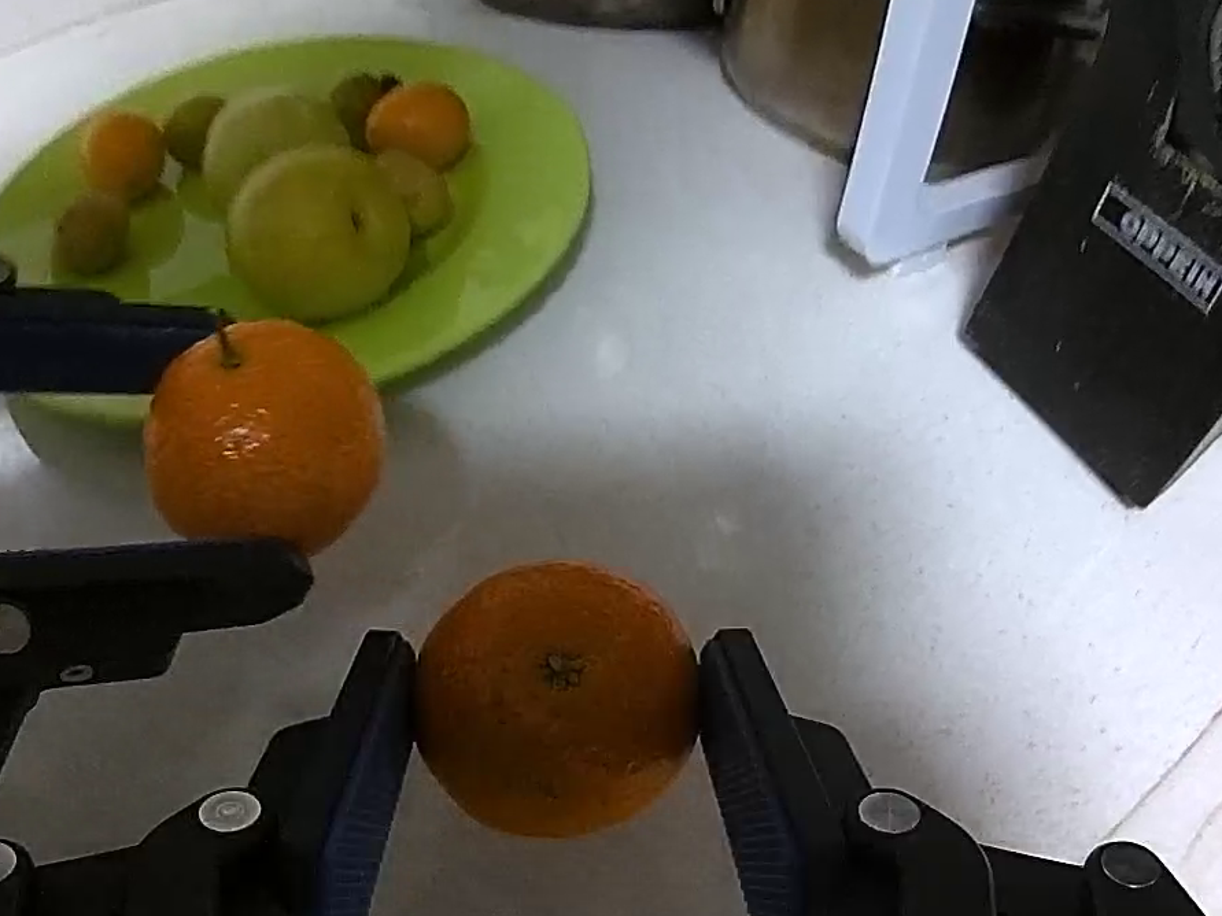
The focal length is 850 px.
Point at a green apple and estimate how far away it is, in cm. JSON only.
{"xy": [320, 220], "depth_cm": 20.3}
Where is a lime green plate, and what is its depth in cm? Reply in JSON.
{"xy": [525, 176], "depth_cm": 26.7}
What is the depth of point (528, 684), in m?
0.10
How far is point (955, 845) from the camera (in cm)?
6.8
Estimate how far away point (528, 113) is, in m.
0.29
